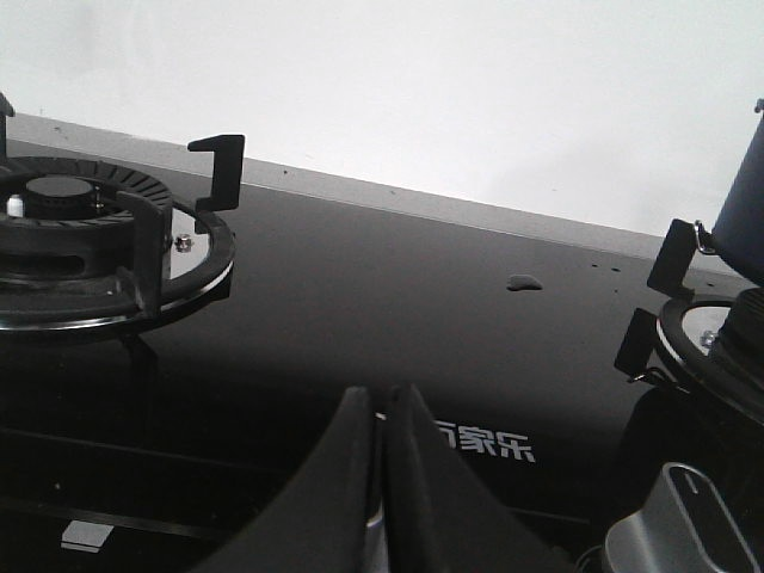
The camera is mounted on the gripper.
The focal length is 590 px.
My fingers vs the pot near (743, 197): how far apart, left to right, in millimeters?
192 mm to the right
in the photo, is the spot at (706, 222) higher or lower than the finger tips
higher
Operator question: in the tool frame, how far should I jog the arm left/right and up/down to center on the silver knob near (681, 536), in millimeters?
89 mm to the right, 66 mm down
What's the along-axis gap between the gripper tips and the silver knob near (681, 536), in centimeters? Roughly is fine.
~4 cm
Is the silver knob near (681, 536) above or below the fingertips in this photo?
below
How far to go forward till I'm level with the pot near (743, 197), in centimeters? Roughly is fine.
~20 cm
